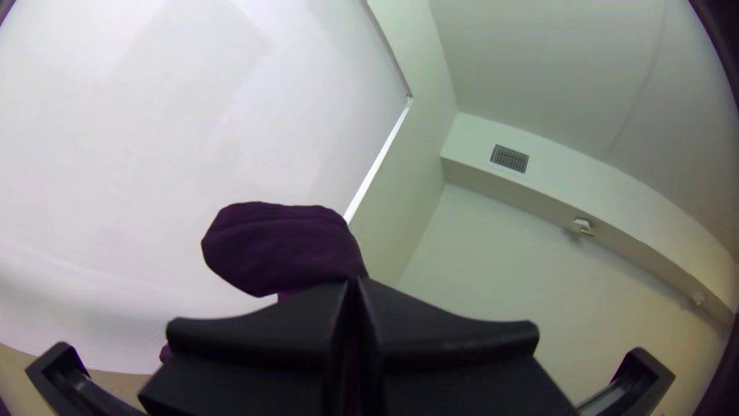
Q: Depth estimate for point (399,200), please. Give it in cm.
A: roughly 136.6 centimeters
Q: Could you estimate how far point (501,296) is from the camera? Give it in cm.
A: roughly 166.9 centimeters
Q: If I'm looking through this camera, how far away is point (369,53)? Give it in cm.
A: roughly 82.1 centimeters
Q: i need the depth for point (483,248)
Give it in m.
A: roughly 1.802 meters
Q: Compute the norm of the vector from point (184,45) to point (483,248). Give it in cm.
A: roughly 204.1 centimeters
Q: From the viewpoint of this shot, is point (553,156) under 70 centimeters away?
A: no
